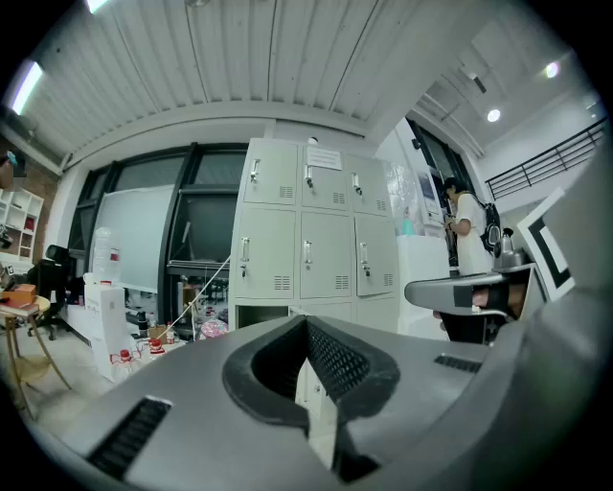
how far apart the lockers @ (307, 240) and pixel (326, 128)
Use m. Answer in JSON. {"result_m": 1.660}
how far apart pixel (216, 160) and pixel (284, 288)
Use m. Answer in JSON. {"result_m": 1.869}
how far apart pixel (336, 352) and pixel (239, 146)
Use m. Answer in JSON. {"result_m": 2.143}
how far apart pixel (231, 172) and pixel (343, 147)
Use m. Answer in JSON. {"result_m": 1.376}
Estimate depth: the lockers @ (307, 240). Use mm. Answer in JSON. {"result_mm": 679}
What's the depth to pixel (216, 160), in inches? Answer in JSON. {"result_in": 59.6}
